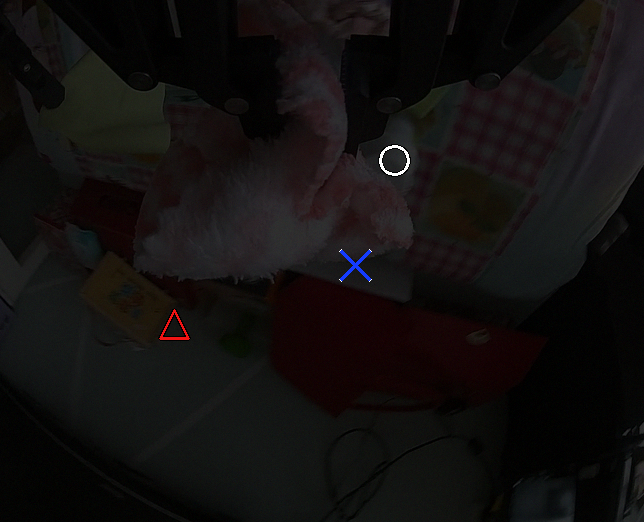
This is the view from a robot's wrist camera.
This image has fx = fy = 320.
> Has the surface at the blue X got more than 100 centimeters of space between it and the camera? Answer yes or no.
No
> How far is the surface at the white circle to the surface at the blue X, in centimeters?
I'd say 27.2 centimeters.
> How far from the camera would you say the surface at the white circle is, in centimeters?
Depth: 24.8 centimeters.
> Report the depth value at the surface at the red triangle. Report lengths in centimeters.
The camera is 72.6 centimeters from the surface at the red triangle.
